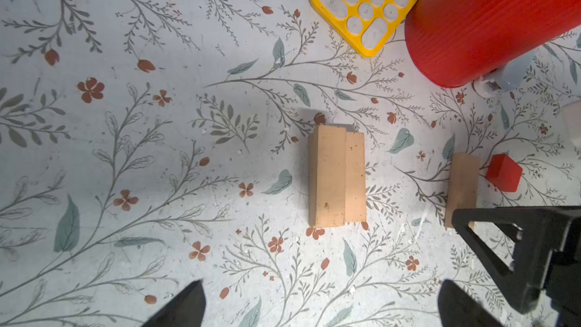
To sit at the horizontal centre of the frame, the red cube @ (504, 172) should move left.
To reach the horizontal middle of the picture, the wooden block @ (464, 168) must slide left.
